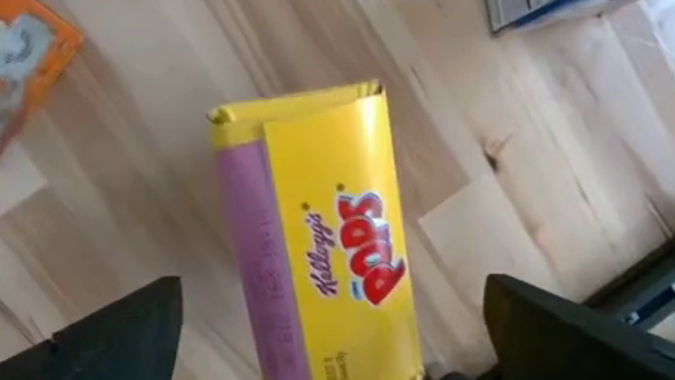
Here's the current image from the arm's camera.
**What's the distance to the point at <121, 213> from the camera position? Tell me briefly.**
I'd say 21.5 centimetres.

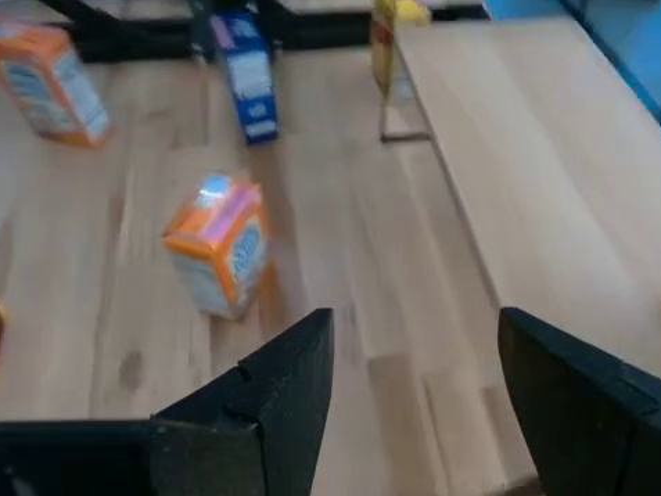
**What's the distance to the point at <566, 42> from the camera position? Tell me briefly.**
I'd say 41.7 centimetres.

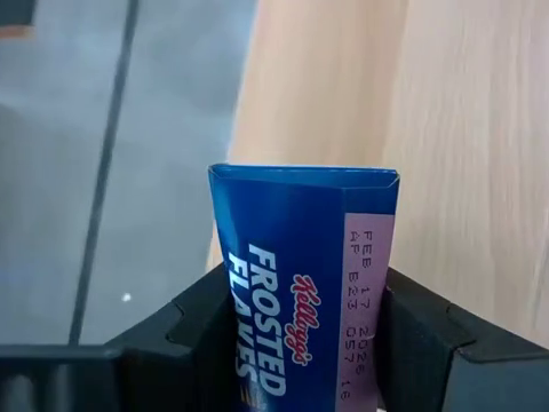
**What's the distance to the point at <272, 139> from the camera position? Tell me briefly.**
I'd say 25.0 centimetres.

